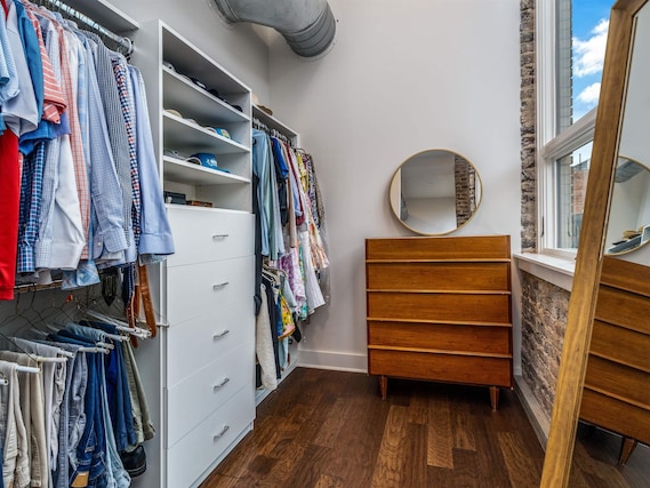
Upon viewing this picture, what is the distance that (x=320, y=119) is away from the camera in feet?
9.50

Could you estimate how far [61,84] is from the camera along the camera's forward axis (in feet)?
3.12

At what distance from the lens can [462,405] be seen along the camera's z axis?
2.27m

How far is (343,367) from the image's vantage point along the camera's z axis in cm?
287

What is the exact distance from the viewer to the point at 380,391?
2.41m

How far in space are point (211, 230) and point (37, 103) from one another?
809 millimetres

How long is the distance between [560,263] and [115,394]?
192cm

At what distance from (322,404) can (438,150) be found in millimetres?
1884

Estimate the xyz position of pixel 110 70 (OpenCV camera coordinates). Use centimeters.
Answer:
(-65, -53, 110)

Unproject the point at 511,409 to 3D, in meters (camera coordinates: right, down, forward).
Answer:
(1.11, 0.99, 2.21)

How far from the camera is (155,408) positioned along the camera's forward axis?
1347 mm

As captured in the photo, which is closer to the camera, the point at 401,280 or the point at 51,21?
the point at 51,21

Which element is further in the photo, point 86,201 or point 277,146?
point 277,146

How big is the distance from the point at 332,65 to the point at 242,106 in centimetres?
118

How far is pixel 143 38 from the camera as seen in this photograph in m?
1.33

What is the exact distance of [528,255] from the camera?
230cm

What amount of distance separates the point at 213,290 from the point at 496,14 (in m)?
2.60

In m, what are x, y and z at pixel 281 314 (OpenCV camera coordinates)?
(-0.26, 0.42, 2.19)

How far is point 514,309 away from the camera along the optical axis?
8.32ft

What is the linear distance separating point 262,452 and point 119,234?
1324 millimetres

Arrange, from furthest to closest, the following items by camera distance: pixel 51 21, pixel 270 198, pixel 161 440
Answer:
pixel 270 198 → pixel 161 440 → pixel 51 21

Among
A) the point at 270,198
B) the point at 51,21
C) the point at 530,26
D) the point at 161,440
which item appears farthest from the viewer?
the point at 530,26

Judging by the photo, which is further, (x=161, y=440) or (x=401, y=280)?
(x=401, y=280)
